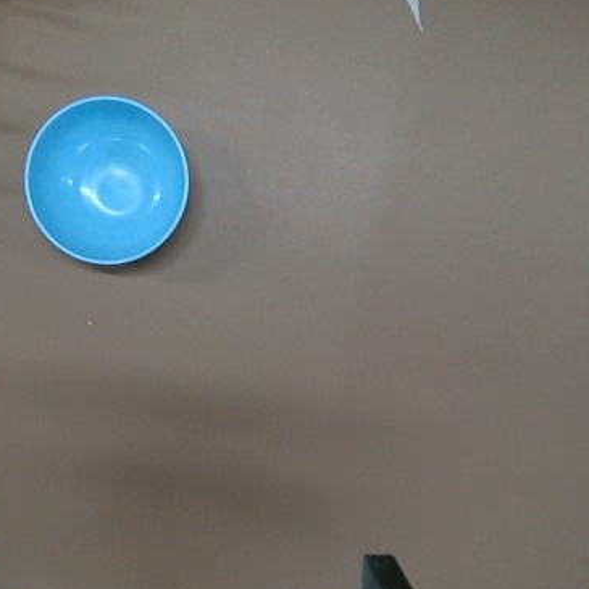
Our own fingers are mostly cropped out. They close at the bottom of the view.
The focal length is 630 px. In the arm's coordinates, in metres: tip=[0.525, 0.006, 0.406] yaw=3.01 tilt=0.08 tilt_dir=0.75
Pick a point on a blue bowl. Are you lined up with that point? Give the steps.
Blue bowl: at (105, 170)
Where the gripper would land: (233, 330)
Error right in the image ≈ -0.107 m
Error up in the image ≈ 0.144 m
Image right, in the arm's axes = (cos(yaw), sin(yaw)) = (cos(3.01), sin(3.01)) = (-0.991, 0.131)
Image up, in the arm's axes = (-sin(yaw), cos(yaw)) = (-0.131, -0.991)
Move = error right × image right + error up × image up = -0.107 × (-0.991, 0.131) + 0.144 × (-0.131, -0.991) = (0.087, -0.157) m
Target = tip + move = (0.525, 0.006) + (0.087, -0.157) = (0.612, -0.151) m
Distance to move = √(0.087² + (-0.157)²) = 0.179 m
Lined up (within 0.02 m)? 0.179 ≥ 0.02, so no
